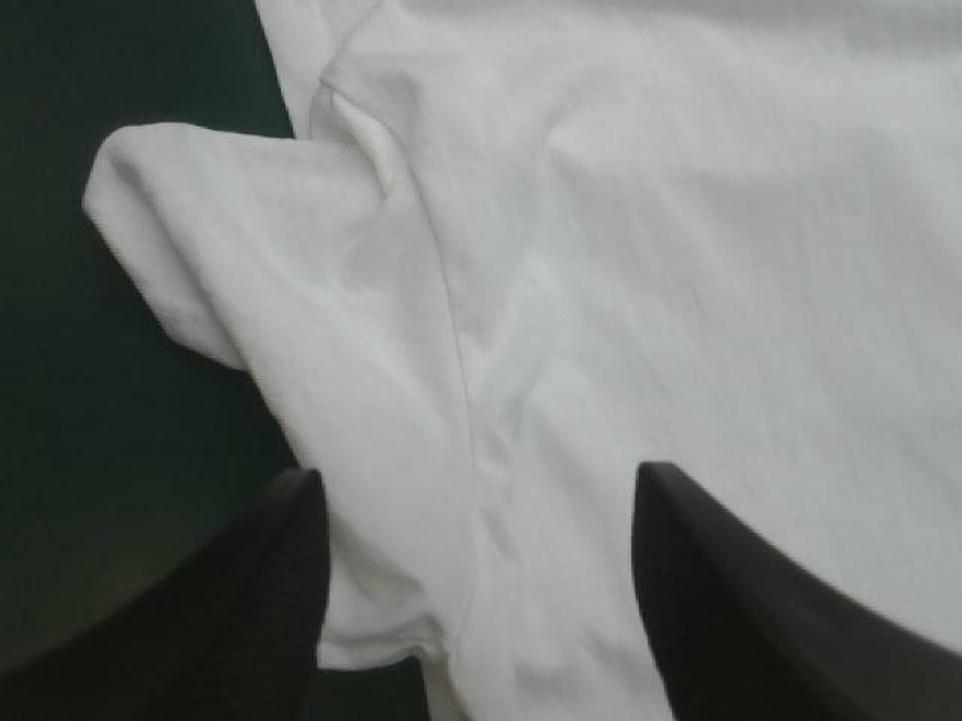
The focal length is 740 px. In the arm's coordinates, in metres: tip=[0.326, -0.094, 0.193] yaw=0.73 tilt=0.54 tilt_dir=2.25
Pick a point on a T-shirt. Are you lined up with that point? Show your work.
T-shirt: pixel (559, 244)
Where the gripper would land: (471, 487)
Offset right in the image ~ 0.030 m
Offset up in the image ~ 0.077 m
Image right, in the arm's axes = (cos(yaw), sin(yaw)) = (cos(0.73), sin(0.73)) = (0.745, 0.667)
Image up, in the arm's axes = (-sin(yaw), cos(yaw)) = (-0.667, 0.745)
Move = offset right * image right + offset up * image up = 0.030 * (0.745, 0.667) + 0.077 * (-0.667, 0.745) = (-0.029, 0.077) m
New position = tip + move = (0.326, -0.094) + (-0.029, 0.077) = (0.297, -0.017) m
Distance to move = sqrt((-0.029)**2 + 0.077**2) = 0.082 m
Lined up (within 0.02 m)? 0.082 >= 0.02, so no
